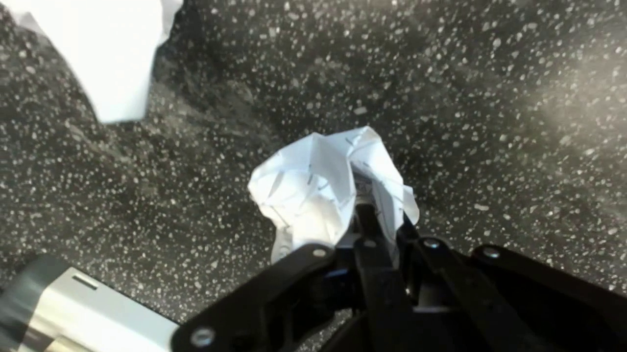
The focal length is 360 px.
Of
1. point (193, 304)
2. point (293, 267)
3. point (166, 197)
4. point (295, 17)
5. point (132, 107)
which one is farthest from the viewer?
point (193, 304)

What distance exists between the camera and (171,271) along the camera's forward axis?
0.675 ft

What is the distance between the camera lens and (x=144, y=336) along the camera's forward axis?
0.207m

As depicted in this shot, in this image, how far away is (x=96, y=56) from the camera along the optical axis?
0.284 feet

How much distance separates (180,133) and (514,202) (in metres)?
0.158

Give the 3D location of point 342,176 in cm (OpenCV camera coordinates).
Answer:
(1.0, -0.1, 13.6)

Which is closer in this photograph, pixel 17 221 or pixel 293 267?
pixel 293 267

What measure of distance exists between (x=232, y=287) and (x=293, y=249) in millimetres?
88

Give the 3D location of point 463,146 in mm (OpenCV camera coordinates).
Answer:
(65, -14, 157)

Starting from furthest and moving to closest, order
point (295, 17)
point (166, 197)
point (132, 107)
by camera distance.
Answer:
point (166, 197) > point (295, 17) > point (132, 107)

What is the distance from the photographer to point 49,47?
160 millimetres

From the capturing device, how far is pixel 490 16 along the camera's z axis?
5.33 inches

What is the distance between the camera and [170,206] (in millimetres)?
188

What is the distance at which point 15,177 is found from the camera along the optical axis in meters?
0.193

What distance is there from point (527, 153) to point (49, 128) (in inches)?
8.83

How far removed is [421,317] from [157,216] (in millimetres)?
150

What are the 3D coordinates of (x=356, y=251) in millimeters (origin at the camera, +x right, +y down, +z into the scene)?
(14, 25, 122)

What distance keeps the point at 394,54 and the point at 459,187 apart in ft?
0.219

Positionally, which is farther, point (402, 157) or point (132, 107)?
point (402, 157)

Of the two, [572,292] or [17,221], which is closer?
[572,292]

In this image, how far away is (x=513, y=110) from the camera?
0.486 ft

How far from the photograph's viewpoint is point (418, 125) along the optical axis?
155mm

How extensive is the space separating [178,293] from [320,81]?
0.488 feet
